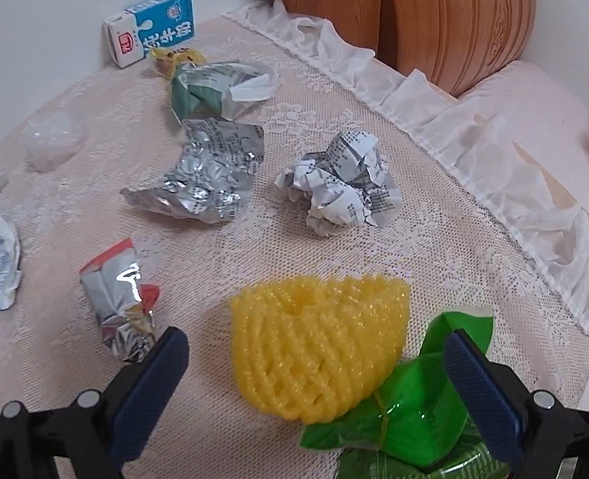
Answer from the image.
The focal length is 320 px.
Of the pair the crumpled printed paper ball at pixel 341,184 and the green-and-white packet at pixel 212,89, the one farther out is the green-and-white packet.
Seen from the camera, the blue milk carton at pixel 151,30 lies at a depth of 28.5 cm.
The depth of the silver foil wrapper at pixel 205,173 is 19.5 cm.
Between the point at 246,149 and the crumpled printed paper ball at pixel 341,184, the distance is 7.0 cm.
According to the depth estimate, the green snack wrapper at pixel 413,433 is 9.8 cm from the camera.
